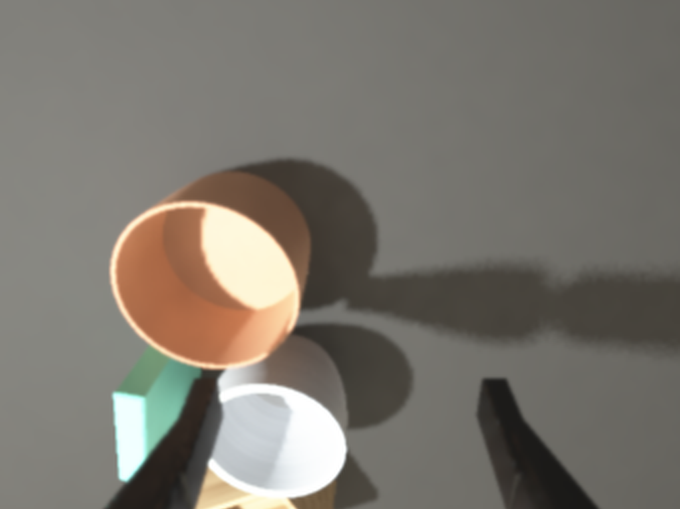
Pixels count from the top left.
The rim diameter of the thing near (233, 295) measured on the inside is 6 centimeters.
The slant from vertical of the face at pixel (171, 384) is 0 deg.
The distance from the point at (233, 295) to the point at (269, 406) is 6 centimeters.
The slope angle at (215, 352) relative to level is 89 deg.
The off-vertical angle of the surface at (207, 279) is 90 deg.
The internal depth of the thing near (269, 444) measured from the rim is 4 centimeters.
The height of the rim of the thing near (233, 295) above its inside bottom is 4 centimeters.
